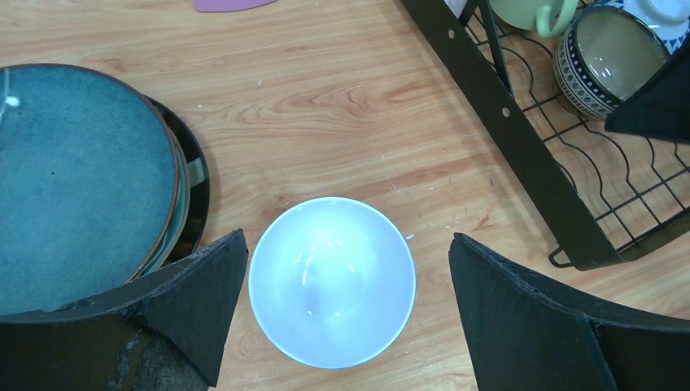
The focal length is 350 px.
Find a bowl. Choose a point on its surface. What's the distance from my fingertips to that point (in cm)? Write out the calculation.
Where the fingertips would meet: pixel (348, 240), depth ≈ 14.9 cm
Bowl: pixel (334, 278), depth ≈ 28.8 cm
Forward = object depth - fingertip depth = 28.8 - 14.9 = 13.9 cm
Right of the fingertips ≈ -1.3 cm
Down from the fingertips ≈ 4.8 cm
Total distance = √(forward² + right² + down²) = √(13.9² + (-1.3)² + 4.8²) = 14.8 cm
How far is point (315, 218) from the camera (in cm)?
27.1
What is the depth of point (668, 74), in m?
0.23
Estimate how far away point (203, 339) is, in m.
0.10
